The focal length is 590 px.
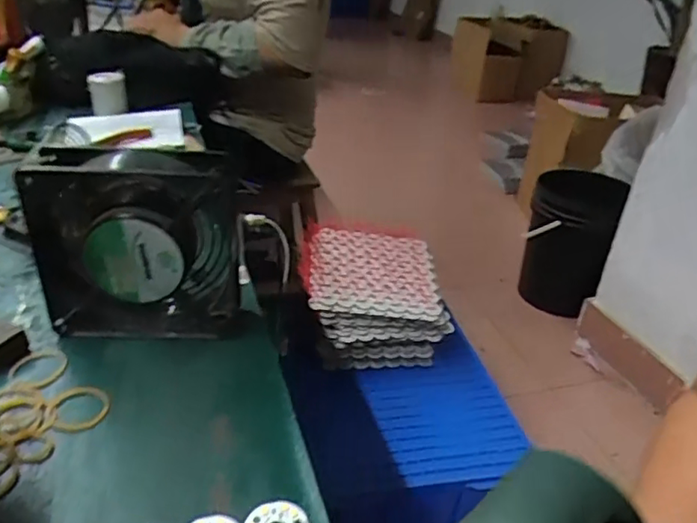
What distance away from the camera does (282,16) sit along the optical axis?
3.219ft

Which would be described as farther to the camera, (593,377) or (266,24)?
(593,377)

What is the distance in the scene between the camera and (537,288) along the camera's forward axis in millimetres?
1747

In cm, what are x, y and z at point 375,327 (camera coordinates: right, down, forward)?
(4.8, 11.6, 103.6)

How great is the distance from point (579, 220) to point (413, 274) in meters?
0.740

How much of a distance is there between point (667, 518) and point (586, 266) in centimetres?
149.6

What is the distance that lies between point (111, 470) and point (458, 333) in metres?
0.900

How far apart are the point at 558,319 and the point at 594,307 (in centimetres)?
11.8

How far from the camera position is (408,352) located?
3.612 ft

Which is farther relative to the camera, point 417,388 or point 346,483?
point 417,388

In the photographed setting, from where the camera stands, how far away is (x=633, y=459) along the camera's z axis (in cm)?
149.3

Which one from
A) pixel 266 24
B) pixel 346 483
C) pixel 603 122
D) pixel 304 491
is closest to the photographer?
pixel 304 491

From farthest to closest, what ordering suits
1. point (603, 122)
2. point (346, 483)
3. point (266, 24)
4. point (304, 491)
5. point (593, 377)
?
1. point (603, 122)
2. point (593, 377)
3. point (266, 24)
4. point (346, 483)
5. point (304, 491)

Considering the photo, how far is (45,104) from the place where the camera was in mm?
850

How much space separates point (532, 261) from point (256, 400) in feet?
4.825

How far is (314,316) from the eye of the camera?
101.2cm

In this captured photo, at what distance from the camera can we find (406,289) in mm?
1078

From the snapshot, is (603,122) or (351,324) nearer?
(351,324)

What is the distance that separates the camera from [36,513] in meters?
0.286

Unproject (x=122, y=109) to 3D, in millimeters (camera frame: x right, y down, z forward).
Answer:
(-285, -192, 746)

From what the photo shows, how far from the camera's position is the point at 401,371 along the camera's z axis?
1.110 m

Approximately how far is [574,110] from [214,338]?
200.9 cm

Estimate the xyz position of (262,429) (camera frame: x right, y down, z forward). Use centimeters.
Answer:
(-4.9, 9.5, 33.5)
